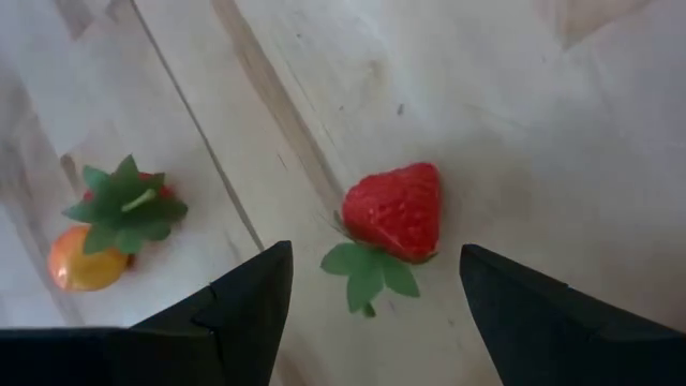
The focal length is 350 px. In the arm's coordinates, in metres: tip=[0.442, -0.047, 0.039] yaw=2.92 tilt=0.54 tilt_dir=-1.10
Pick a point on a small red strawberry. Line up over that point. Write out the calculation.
Small red strawberry: at (396, 209)
Going straight down, the gripper lands at: (378, 256)
Error right in the image: about 0.007 m
Error up in the image: about 0.015 m
Image right, in the arm's axes = (cos(yaw), sin(yaw)) = (cos(2.92), sin(2.92)) = (-0.976, 0.220)
Image up, in the arm's axes = (-sin(yaw), cos(yaw)) = (-0.220, -0.976)
Move = error right * image right + error up * image up = 0.007 * (-0.976, 0.220) + 0.015 * (-0.220, -0.976) = (-0.010, -0.013) m
Goal = tip + move = (0.442, -0.047) + (-0.010, -0.013) = (0.432, -0.060) m
Distance to move = sqrt((-0.010)^2 + (-0.013)^2) = 0.016 m
Already lined up (within 0.02 m)? 0.016 < 0.02, so yes
